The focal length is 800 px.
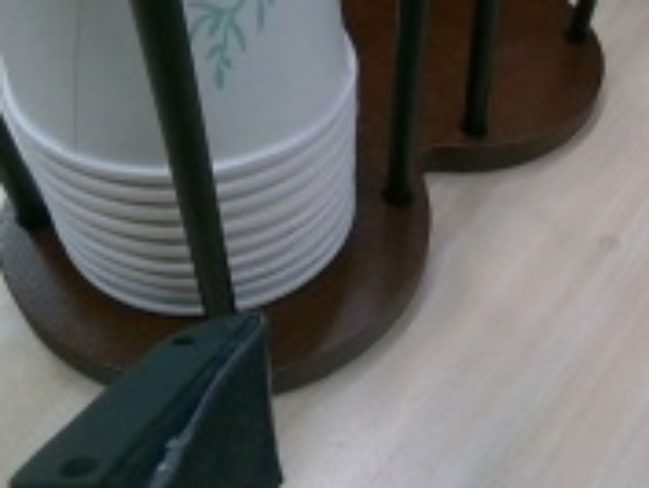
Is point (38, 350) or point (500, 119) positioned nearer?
point (38, 350)

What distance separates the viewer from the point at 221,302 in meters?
0.17

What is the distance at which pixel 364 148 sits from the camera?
235 millimetres

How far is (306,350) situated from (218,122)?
0.06 meters

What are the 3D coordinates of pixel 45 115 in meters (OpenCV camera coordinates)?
(-0.050, -0.023, 0.164)

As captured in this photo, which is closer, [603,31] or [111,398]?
[111,398]

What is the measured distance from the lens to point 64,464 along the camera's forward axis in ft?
0.23

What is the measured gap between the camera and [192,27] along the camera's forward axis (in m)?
0.14

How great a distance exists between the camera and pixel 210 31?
5.73 inches

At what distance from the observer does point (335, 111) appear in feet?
0.57

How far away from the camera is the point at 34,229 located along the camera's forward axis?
216mm

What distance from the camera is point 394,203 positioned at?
219mm

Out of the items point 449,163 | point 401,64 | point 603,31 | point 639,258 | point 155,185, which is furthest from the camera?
point 603,31

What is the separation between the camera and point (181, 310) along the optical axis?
7.70 inches

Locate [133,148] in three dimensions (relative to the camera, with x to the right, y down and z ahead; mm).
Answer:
(-34, -17, 160)

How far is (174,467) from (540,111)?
0.20 m

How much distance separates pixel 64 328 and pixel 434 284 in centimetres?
9.0

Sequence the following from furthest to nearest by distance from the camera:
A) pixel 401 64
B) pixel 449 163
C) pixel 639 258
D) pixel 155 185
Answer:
pixel 449 163 → pixel 639 258 → pixel 401 64 → pixel 155 185

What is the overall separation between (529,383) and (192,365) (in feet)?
0.41

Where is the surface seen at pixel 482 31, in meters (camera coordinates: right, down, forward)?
(0.042, -0.056, 0.211)

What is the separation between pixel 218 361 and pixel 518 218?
0.516 ft

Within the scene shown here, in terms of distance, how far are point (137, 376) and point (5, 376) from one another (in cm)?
12.8

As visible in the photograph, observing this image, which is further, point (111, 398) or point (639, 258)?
point (639, 258)
